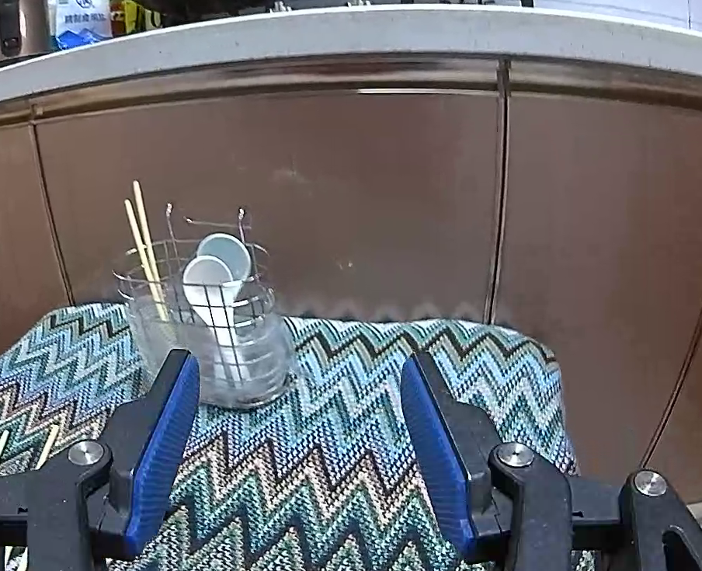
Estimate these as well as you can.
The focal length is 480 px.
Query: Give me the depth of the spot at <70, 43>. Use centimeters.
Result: Somewhere near 64.9 centimeters.
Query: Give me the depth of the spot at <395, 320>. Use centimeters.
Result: Somewhere near 55.2 centimeters.
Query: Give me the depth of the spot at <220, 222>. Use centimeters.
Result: Somewhere near 52.4 centimeters.
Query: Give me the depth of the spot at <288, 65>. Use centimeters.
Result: Somewhere near 43.0 centimeters.
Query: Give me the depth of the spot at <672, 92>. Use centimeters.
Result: Somewhere near 38.6 centimeters.
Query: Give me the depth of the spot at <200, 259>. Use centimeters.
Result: Somewhere near 39.0 centimeters.
